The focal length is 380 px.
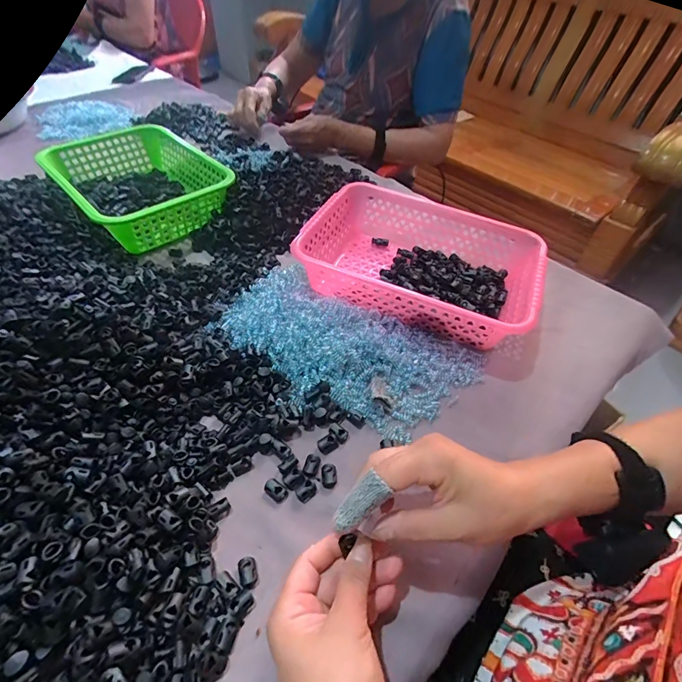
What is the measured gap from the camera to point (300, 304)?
1.594 ft

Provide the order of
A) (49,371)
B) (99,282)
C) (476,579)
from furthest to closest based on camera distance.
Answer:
(99,282), (49,371), (476,579)

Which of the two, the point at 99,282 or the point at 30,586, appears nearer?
the point at 30,586

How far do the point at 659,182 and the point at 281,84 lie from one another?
99.0cm

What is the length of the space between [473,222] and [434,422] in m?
0.325

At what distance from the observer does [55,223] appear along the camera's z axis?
1.867 ft

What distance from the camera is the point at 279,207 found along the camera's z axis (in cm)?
63.0

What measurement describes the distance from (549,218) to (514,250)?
2.979 feet

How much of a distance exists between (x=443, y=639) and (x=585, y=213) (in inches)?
52.02

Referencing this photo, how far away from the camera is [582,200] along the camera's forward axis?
124.3cm

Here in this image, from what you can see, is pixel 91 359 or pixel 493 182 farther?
pixel 493 182

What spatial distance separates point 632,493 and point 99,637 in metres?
0.390

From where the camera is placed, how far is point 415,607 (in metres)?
0.304

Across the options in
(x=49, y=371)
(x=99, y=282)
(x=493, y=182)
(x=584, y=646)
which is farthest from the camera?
(x=493, y=182)

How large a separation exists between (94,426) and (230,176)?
44.1 centimetres

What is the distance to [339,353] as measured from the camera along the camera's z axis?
1.449 ft

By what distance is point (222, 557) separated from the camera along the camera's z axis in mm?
326

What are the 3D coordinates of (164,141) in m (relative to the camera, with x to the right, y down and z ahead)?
(-0.343, -0.386, 0.746)

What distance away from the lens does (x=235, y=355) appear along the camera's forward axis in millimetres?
442

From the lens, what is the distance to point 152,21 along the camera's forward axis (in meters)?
1.529

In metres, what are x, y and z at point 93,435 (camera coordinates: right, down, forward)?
(-0.228, 0.087, 0.355)

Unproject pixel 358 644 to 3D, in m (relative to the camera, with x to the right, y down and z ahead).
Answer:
(0.011, 0.180, 0.228)

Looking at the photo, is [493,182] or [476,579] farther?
[493,182]
